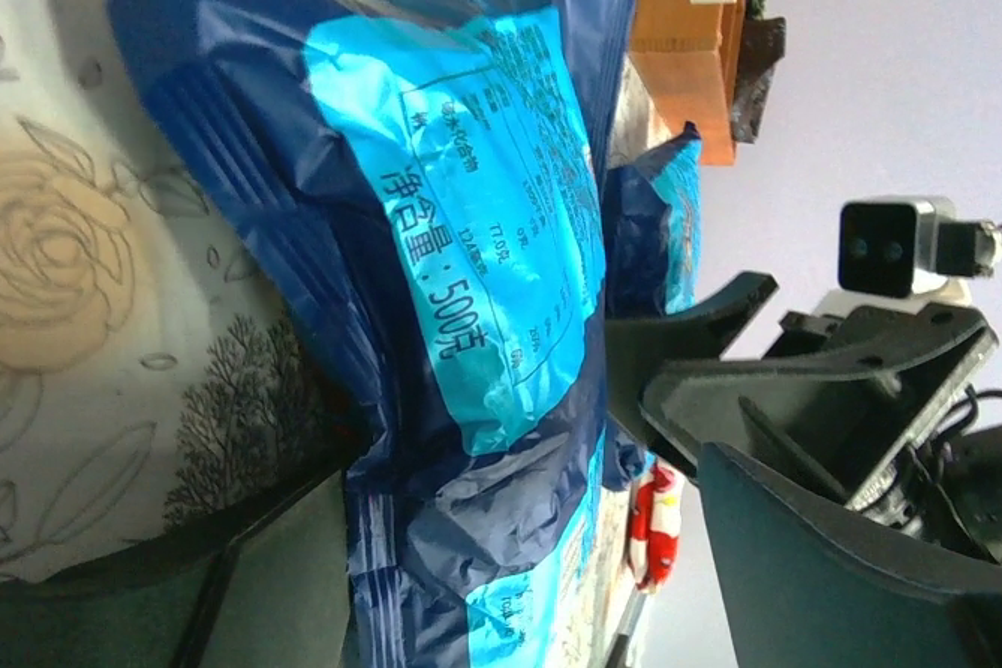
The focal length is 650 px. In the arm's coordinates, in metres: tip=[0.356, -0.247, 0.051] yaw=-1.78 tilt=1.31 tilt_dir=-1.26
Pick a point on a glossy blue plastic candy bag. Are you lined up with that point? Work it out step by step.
Glossy blue plastic candy bag: at (388, 141)
Spot straight below the gripper: (538, 447)
Offset right in the picture ~ -0.030 m
Offset up in the picture ~ 0.067 m
Picture right, in the arm's axes = (cos(yaw), sin(yaw)) = (cos(-1.78), sin(-1.78)) = (-0.208, -0.978)
Picture up, in the arm's axes = (-sin(yaw), cos(yaw)) = (0.978, -0.208)
Move = offset right * picture right + offset up * picture up = -0.030 * (-0.208, -0.978) + 0.067 * (0.978, -0.208) = (0.072, 0.015) m
Goal = tip + move = (0.356, -0.247) + (0.072, 0.015) = (0.428, -0.232) m
Length of the move = sqrt(0.072**2 + 0.015**2) = 0.074 m
Lined up (within 0.02 m)? 0.074 >= 0.02, so no
